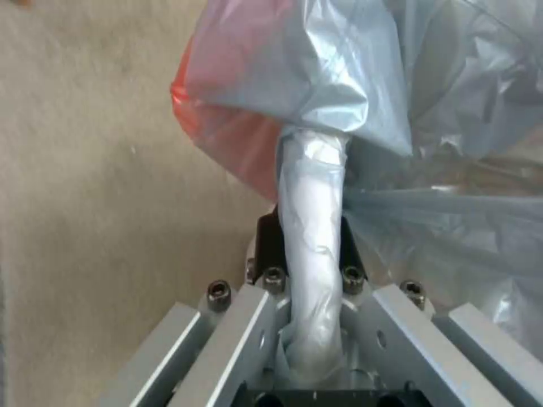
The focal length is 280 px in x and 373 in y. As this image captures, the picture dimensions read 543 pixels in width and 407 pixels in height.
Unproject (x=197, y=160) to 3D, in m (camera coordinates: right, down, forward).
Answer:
(-0.097, -0.042, 0.359)

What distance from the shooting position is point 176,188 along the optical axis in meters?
0.345

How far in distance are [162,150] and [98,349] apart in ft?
0.595

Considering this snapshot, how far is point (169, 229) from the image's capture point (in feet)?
1.091

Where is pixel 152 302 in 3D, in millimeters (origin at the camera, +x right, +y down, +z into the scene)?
(-135, 82, 312)

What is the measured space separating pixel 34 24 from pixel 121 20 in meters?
0.101

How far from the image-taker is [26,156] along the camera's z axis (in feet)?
1.043

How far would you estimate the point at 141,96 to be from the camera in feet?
1.181

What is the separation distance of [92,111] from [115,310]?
0.185 metres

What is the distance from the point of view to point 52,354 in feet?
0.923

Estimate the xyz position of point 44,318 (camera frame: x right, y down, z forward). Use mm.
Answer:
(-237, 89, 287)

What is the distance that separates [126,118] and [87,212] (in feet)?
0.322

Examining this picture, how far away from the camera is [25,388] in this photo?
27.1 centimetres

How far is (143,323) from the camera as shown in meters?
0.306

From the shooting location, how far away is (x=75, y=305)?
0.295 m

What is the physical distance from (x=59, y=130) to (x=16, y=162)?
50 mm

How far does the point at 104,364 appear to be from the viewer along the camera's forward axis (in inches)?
11.39

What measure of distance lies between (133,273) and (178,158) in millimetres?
116
